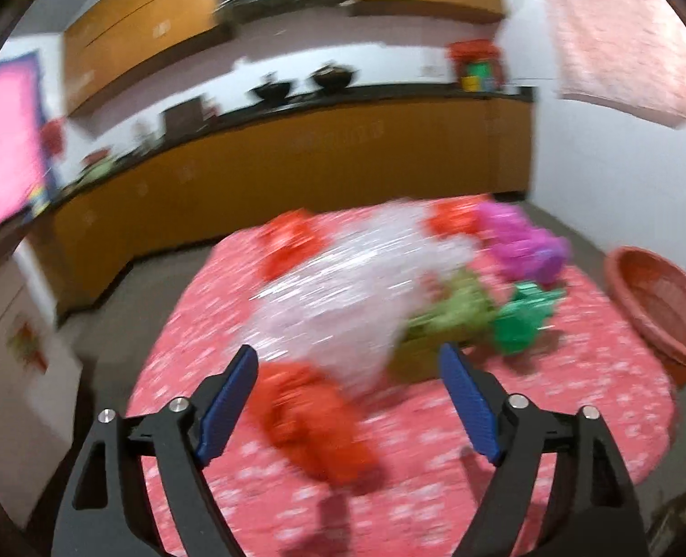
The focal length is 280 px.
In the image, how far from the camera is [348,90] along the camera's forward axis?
5.240 ft

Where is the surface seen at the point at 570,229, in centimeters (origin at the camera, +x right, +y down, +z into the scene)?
(141.9, -29.9, 129.1)

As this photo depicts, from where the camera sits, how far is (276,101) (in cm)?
148.7

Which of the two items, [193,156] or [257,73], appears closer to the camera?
[193,156]

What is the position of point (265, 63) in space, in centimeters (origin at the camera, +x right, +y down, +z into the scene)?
(-58.0, -156.4, 153.5)

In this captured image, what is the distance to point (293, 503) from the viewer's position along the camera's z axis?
141mm

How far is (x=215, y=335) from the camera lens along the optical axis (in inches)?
11.66

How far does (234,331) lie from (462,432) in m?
0.25

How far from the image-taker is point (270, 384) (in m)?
0.15

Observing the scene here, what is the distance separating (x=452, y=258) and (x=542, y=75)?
1.91m

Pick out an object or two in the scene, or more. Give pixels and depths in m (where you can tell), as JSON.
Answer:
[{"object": "orange wrapper", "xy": [316, 423], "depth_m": 0.138}, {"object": "clear plastic bag", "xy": [350, 287]}, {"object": "red tablecloth", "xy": [576, 386], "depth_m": 0.163}]

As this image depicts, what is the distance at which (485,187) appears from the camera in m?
1.63

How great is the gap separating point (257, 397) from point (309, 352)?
48 millimetres

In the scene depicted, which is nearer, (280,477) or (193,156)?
(280,477)

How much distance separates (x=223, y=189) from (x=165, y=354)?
1.51 m

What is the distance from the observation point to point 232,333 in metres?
0.29

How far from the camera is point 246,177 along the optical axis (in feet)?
4.99

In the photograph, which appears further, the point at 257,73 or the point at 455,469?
the point at 257,73
